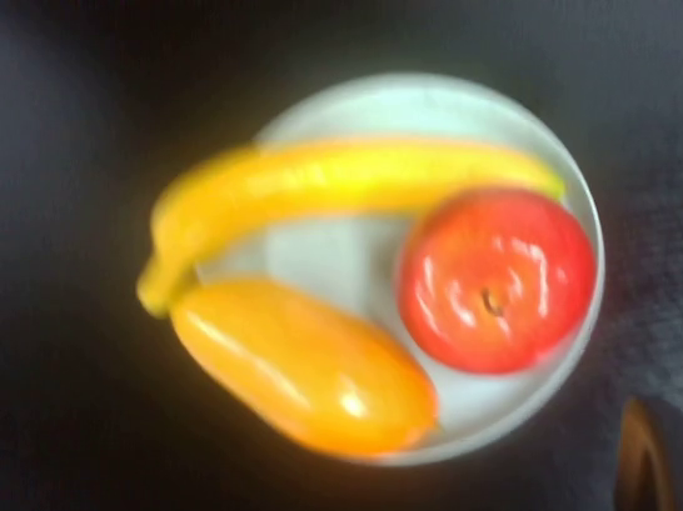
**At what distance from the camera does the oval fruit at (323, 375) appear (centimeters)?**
Roughly 30 centimeters

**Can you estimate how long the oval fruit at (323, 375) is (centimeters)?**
Roughly 12 centimeters

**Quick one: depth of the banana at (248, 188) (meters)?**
Roughly 0.33 meters

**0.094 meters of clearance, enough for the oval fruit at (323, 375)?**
Yes

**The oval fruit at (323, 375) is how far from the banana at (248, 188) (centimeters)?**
Roughly 9 centimeters

